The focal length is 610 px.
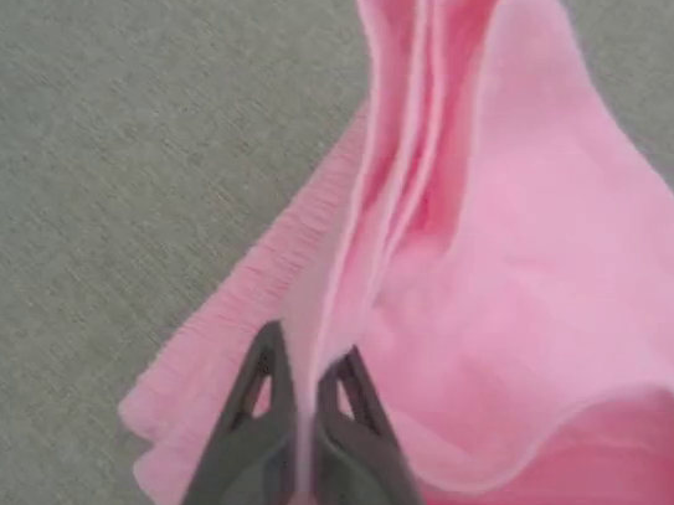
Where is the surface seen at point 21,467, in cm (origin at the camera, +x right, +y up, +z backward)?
(-9.5, -6.5, -17.4)

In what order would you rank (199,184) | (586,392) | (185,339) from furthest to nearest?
(199,184), (185,339), (586,392)

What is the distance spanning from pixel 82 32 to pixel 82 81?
0.02m

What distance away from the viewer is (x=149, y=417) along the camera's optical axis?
175 mm

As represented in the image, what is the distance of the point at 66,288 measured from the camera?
7.49 inches

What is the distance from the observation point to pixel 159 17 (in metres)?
0.23

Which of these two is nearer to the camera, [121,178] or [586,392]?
[586,392]

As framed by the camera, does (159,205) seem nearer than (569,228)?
No

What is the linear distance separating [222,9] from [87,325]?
126 mm

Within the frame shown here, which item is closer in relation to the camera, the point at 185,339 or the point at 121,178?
the point at 185,339

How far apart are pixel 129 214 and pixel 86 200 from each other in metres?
0.02

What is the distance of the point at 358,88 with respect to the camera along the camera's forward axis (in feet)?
0.71

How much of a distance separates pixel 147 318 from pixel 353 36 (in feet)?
0.40

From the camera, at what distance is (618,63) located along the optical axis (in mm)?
225

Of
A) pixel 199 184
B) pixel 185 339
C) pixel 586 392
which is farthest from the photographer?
pixel 199 184

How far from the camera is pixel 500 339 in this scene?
161 millimetres

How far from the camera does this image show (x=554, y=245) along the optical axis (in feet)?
0.56

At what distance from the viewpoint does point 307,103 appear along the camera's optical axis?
0.700ft

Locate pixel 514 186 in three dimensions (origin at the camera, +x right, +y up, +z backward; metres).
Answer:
(0.048, 0.018, -0.172)

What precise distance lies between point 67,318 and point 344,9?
147mm

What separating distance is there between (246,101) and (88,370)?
4.12 inches

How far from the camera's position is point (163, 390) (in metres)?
0.18

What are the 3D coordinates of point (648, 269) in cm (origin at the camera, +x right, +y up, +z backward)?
(8.5, -0.5, -17.6)
